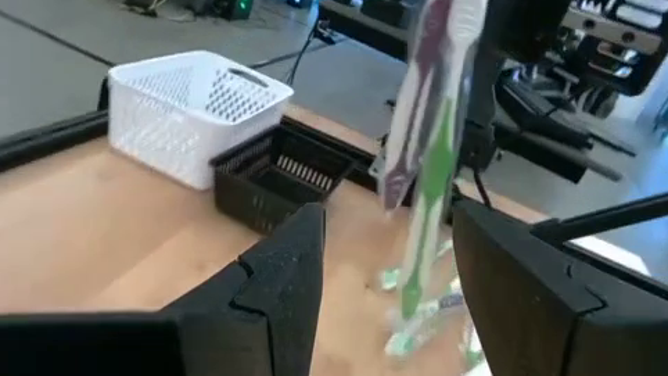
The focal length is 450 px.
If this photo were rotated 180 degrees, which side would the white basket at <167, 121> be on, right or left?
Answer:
right
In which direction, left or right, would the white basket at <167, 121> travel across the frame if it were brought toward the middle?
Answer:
right
